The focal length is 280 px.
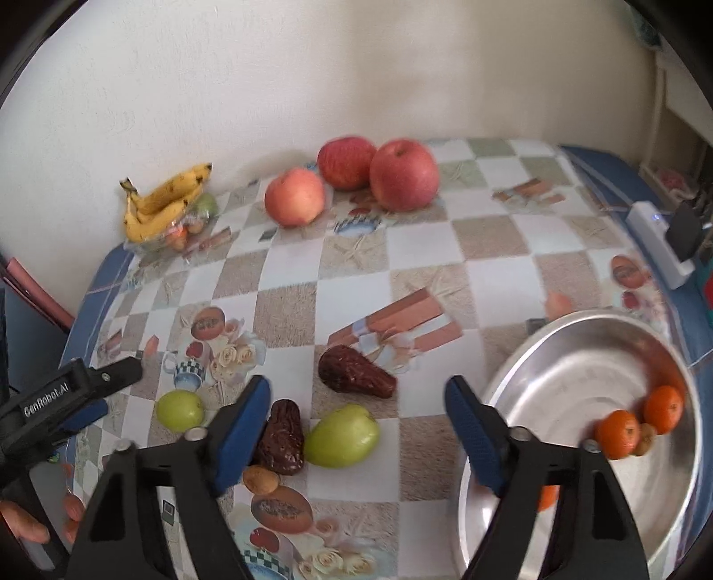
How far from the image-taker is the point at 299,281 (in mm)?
261

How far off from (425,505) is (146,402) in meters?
0.31

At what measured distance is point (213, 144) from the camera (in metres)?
0.36

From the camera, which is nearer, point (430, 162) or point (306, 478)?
point (306, 478)

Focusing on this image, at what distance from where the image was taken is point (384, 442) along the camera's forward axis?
0.571 feet

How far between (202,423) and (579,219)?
449mm

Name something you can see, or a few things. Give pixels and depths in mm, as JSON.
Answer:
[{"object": "bigger green fruit", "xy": [342, 436], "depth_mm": 153}, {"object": "dark brown wrinkly fruit", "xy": [281, 434], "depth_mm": 162}, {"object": "small tan fruit", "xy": [261, 479], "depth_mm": 157}]

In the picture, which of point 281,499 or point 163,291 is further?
point 163,291

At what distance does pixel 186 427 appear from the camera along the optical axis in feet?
0.63

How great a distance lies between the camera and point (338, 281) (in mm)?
249

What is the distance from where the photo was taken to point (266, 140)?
0.37 meters

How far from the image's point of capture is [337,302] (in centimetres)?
23.8

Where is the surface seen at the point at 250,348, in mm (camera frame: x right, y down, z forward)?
(-98, 39, 241)

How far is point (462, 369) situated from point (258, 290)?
0.681 ft

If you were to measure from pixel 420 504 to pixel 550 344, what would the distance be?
0.14 meters

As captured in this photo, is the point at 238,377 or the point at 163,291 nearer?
the point at 238,377

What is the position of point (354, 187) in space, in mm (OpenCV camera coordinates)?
(-1, -150, 323)

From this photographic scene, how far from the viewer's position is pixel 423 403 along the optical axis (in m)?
0.18
